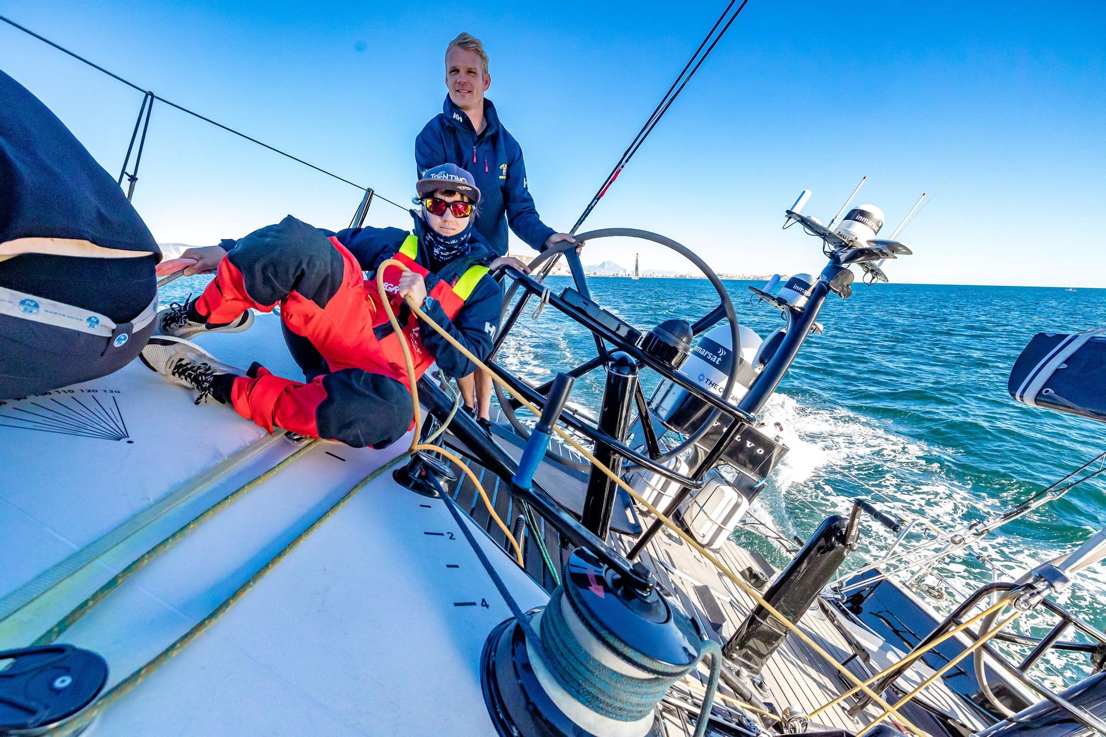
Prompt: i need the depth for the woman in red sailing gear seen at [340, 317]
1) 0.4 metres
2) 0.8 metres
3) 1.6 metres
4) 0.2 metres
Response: 3

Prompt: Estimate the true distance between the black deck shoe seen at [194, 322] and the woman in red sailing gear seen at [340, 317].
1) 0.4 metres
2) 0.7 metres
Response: 1

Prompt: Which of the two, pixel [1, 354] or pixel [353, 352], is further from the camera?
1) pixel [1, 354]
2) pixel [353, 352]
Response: 2

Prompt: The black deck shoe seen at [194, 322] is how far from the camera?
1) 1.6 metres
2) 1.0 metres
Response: 1

